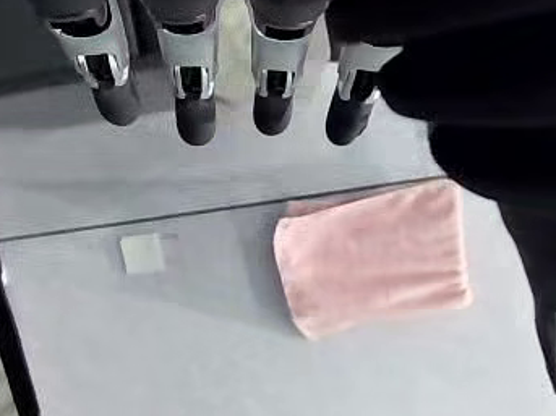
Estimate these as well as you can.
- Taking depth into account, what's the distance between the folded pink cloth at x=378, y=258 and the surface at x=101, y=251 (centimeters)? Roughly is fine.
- 56 centimetres
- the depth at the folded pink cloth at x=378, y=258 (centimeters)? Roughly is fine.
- 92 centimetres
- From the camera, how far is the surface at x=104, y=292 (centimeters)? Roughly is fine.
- 104 centimetres
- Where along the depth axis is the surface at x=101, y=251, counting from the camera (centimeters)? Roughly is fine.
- 103 centimetres
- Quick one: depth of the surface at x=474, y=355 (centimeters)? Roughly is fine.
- 100 centimetres
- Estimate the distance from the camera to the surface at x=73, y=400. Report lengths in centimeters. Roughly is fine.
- 109 centimetres
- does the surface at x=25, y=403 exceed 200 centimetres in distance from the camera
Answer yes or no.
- no
